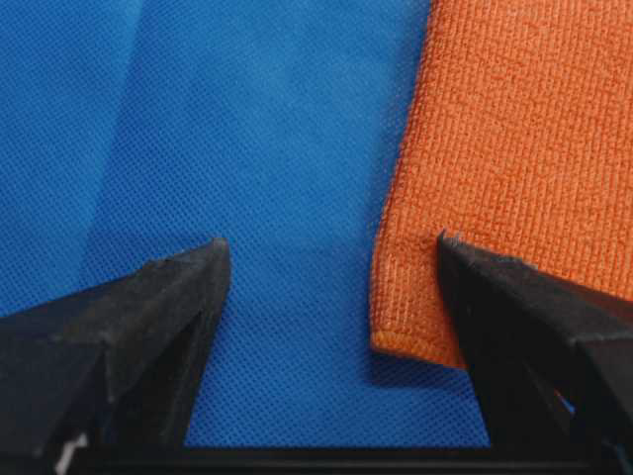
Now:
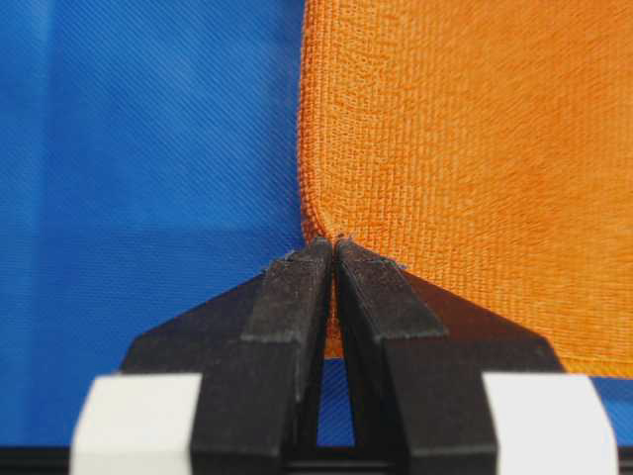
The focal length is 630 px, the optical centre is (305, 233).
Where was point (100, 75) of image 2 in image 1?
[187, 69]
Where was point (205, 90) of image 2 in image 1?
[297, 99]
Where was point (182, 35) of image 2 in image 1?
[280, 39]
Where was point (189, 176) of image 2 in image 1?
[268, 186]
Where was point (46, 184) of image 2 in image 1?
[113, 174]
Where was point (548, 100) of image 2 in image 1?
out of view
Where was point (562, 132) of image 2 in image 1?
out of view
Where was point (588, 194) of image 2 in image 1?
out of view
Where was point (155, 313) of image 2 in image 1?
hidden
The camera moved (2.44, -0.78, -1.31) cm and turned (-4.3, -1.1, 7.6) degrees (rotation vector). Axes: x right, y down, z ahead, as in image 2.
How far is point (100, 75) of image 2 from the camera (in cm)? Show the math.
Match in image 1: (187, 69)
Lens distortion: small
Without the rotation = (187, 69) rotated by (4.3, 1.1, -7.6) degrees = (173, 35)
Shift in x = 173 - 100 = 73 px
Pixels from centre = 173 - 305 = -132 px
Depth = (focal length × move right - pixels from centre × move ahead) / shift = (630 × 2.44 - (-132) × (-1.31)) / 73 = (1537.2 - 172.92) / 73 = 1364.28 / 73 = 18.7 cm
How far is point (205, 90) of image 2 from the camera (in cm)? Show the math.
Match in image 1: (297, 99)
Lens distortion: small
Without the rotation = (297, 99) rotated by (4.3, 1.1, -7.6) degrees = (288, 50)
Shift in x = 288 - 205 = 83 px
Pixels from centre = 288 - 305 = -17 px
Depth = (focal length × move right - pixels from centre × move ahead) / shift = (630 × 2.44 - (-17) × (-1.31)) / 83 = (1537.2 - 22.27) / 83 = 1514.93 / 83 = 18.3 cm
